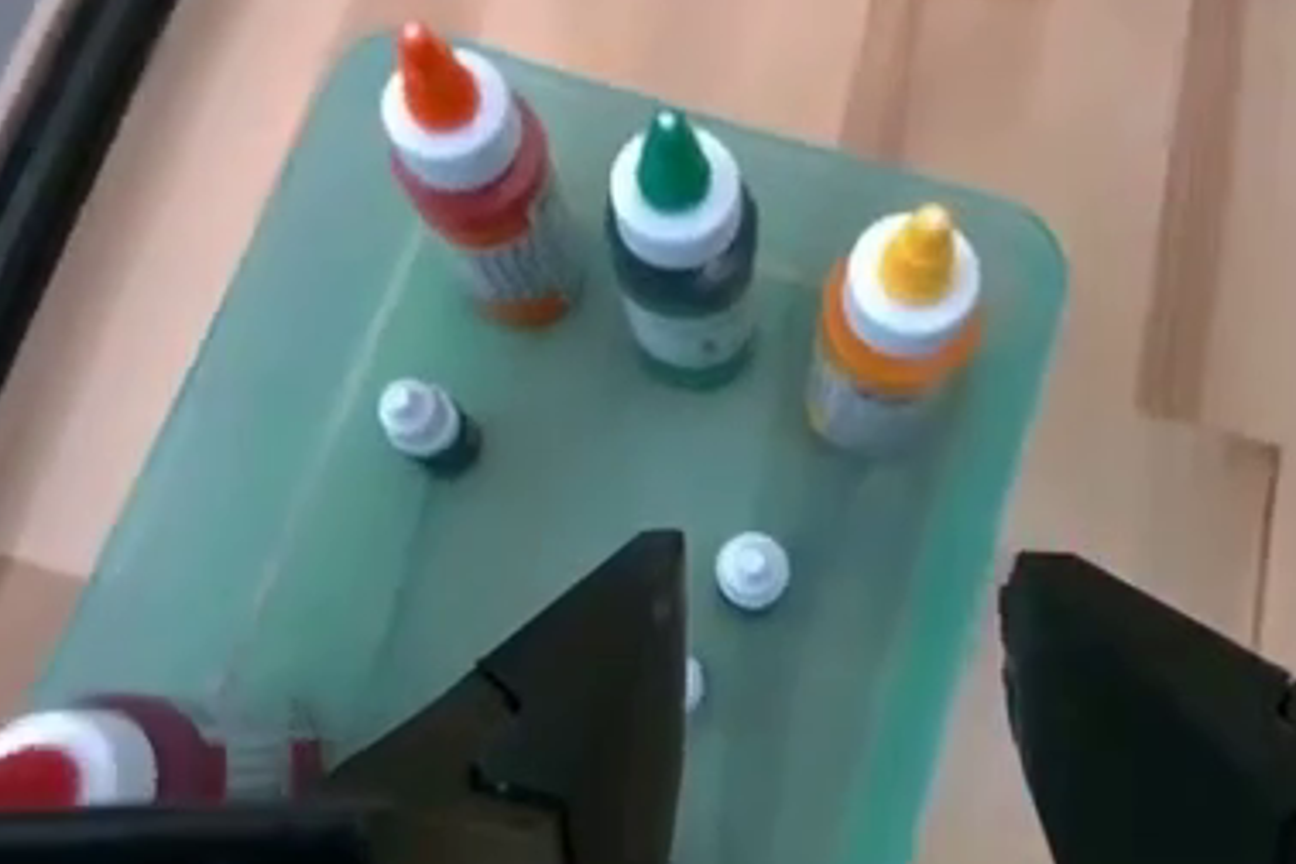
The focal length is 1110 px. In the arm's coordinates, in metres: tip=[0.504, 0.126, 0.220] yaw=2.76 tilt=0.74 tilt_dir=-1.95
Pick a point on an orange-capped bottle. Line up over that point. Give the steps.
Orange-capped bottle: at (464, 183)
Going straight down, the gripper lands at: (802, 750)
Offset right in the image: about -0.074 m
Offset up in the image: about 0.108 m
Image right, in the arm's axes = (cos(yaw), sin(yaw)) = (cos(2.76), sin(2.76)) = (-0.928, 0.372)
Image up, in the arm's axes = (-sin(yaw), cos(yaw)) = (-0.372, -0.928)
Move = offset right * image right + offset up * image up = -0.074 * (-0.928, 0.372) + 0.108 * (-0.372, -0.928) = (0.028, -0.128) m
Target = tip + move = (0.504, 0.126) + (0.028, -0.128) = (0.532, -0.002) m
Distance to move = sqrt(0.028^2 + (-0.128)^2) = 0.131 m
Already lined up (within 0.02 m)? 0.131 >= 0.02, so no
